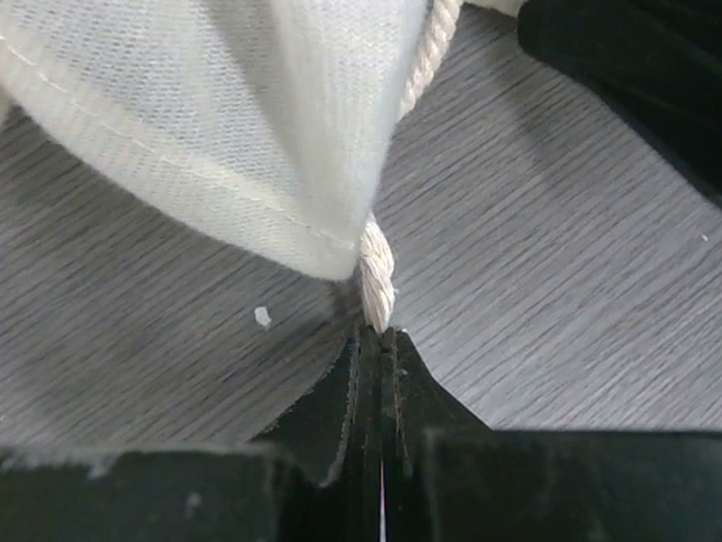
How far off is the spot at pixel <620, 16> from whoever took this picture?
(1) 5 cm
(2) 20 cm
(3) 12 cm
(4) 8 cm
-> 3
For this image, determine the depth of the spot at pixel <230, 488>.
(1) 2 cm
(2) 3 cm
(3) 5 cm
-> 2
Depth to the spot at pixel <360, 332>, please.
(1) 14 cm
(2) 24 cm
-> 1
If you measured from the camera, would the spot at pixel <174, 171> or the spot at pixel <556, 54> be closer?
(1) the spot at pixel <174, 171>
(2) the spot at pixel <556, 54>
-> 1
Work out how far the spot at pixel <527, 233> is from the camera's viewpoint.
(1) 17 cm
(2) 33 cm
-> 1
